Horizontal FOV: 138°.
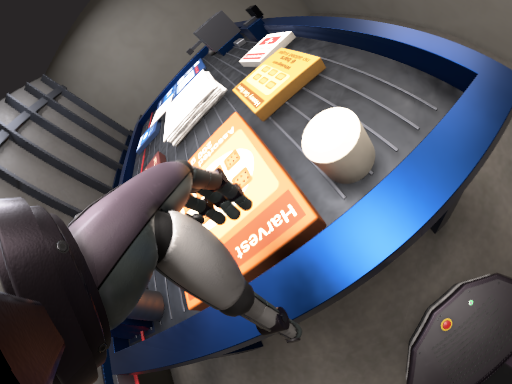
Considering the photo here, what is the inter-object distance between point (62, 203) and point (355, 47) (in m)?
1.846

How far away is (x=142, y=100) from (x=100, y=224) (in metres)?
3.606

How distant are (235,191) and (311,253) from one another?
15.8 cm

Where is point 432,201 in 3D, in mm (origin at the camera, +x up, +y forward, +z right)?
(-12, 205, 225)

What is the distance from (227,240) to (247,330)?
0.183m

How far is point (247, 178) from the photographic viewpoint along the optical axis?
1.504 ft

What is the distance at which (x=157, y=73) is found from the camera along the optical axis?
265.6 cm

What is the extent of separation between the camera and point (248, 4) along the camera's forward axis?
2347mm

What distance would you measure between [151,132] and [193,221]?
1454mm

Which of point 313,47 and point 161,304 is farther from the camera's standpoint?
point 313,47

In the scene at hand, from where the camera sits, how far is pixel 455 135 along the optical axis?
204 mm

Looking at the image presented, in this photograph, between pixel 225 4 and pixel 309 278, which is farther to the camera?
pixel 225 4

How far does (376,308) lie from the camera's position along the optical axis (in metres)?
0.810

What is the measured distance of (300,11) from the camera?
260.6cm

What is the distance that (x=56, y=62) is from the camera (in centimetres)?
175.1

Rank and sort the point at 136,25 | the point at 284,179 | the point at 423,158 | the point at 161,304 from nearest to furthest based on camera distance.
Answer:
the point at 423,158 → the point at 284,179 → the point at 161,304 → the point at 136,25

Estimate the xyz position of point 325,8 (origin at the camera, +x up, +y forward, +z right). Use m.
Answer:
(2.802, 2.268, 1.061)

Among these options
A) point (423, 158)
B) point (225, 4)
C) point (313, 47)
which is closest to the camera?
point (423, 158)

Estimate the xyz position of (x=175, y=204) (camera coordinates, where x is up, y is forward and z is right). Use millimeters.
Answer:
(-6, 94, -38)

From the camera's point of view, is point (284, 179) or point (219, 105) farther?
point (219, 105)

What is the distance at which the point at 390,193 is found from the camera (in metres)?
0.248

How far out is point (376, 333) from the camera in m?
0.747

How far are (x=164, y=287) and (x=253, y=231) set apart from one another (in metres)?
0.409
